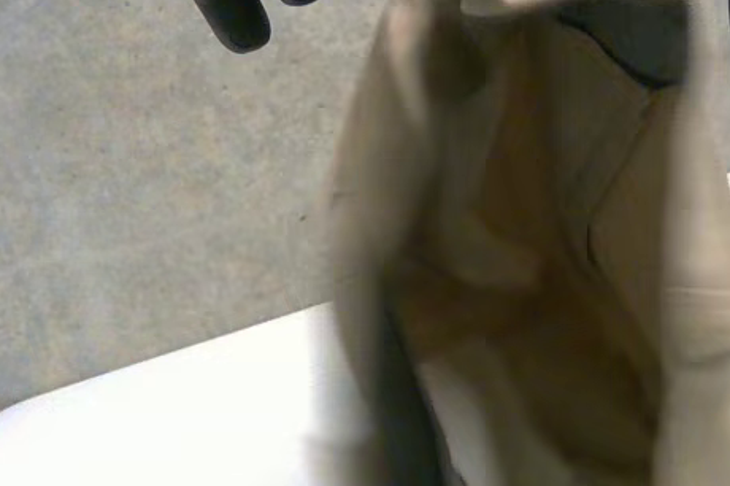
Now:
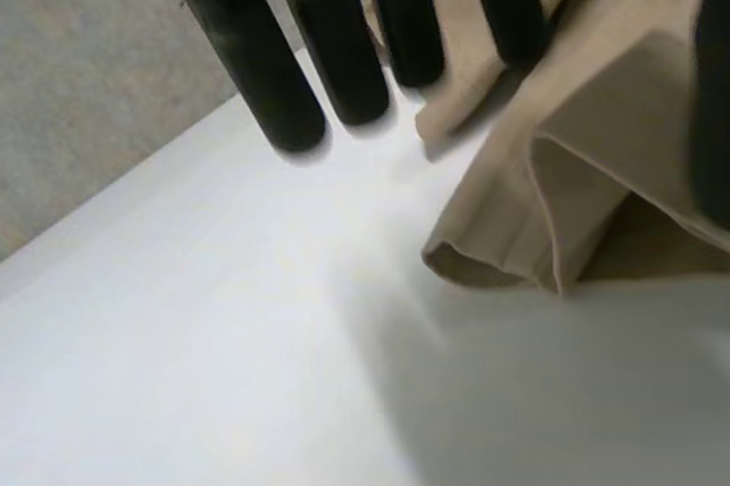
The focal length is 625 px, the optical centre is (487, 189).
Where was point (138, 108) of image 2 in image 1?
[225, 294]
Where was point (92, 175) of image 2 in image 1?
[157, 339]
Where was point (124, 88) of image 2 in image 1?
[222, 273]
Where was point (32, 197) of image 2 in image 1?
[95, 343]
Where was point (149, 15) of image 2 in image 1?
[272, 220]
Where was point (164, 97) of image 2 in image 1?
[251, 290]
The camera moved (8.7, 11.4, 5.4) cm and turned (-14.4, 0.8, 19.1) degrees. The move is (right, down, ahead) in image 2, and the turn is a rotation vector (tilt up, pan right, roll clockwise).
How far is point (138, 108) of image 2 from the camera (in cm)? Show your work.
In image 1: (225, 294)
Lens distortion: small
Corrected for the turn = (225, 294) rotated by (14.4, -0.8, -19.1) degrees = (244, 218)
Shift in y = 218 − 108 = 110 px
Pixels from centre = 218 − 189 = 29 px
Depth = (focal length × move down − pixels from centre × move ahead) / shift = (625 × 11.4 − 29 × 5.4) / 110 = (7125 − 156.6) / 110 = 6968.4 / 110 = 63.3 cm
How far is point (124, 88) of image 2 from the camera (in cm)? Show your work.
In image 1: (222, 273)
Lens distortion: small
Corrected for the turn = (222, 273) rotated by (14.4, -0.8, -19.1) degrees = (233, 201)
Shift in y = 201 − 88 = 113 px
Pixels from centre = 201 − 189 = 12 px
Depth = (focal length × move down − pixels from centre × move ahead) / shift = (625 × 11.4 − 12 × 5.4) / 113 = (7125 − 64.8) / 113 = 7060.2 / 113 = 62.5 cm
